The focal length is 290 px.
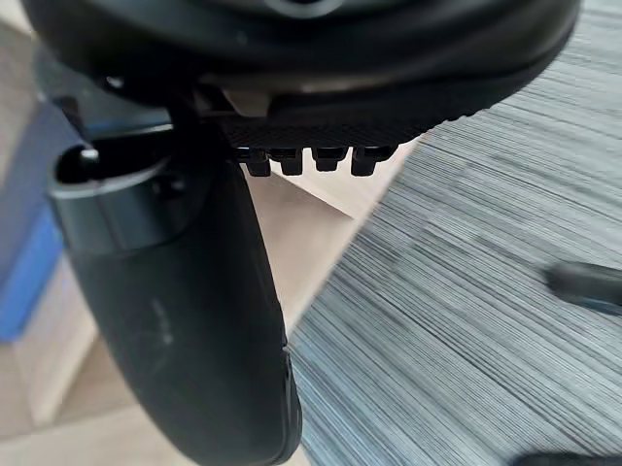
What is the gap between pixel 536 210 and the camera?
52.7 cm

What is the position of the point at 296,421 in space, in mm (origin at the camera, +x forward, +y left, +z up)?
(90, 6, -57)

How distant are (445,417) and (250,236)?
2.086 feet

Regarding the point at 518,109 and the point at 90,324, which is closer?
the point at 90,324

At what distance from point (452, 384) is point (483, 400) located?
2.06 inches

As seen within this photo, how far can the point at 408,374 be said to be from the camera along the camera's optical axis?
0.585m

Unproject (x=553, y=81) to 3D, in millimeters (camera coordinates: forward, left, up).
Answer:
(546, -442, 288)

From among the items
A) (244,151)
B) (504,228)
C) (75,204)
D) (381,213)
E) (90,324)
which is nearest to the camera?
(75,204)

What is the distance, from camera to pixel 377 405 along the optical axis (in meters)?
0.604

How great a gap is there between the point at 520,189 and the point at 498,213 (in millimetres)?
55

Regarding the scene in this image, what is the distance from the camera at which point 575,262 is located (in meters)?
0.485

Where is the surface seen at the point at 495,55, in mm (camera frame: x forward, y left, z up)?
(47, -28, 29)

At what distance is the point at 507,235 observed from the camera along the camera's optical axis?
21.36 inches

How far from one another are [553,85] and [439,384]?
0.596m

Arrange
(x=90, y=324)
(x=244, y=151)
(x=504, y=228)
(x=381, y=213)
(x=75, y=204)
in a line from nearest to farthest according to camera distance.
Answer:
1. (x=75, y=204)
2. (x=244, y=151)
3. (x=90, y=324)
4. (x=504, y=228)
5. (x=381, y=213)

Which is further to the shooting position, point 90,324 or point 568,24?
point 90,324

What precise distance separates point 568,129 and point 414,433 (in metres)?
0.624

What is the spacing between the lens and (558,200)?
1.686 ft

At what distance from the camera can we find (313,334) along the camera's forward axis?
0.699 m

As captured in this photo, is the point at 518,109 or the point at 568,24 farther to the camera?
the point at 518,109

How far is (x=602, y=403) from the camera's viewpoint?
44.1cm

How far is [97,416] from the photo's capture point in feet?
1.350

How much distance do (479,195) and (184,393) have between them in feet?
2.067
